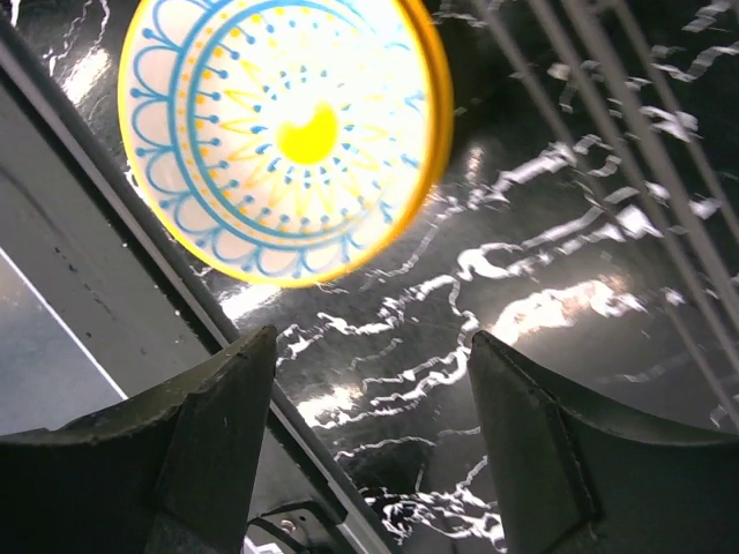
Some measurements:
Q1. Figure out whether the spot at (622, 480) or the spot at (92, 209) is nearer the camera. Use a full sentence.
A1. In the depth comparison of the spot at (92, 209) and the spot at (622, 480), the closer one is the spot at (622, 480).

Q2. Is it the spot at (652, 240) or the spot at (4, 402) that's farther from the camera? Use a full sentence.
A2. From the camera's viewpoint, the farther of the spot at (652, 240) and the spot at (4, 402) is the spot at (4, 402).

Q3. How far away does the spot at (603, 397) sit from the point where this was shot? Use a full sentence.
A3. The distance from the camera to the spot at (603, 397) comes out to 0.090 metres.

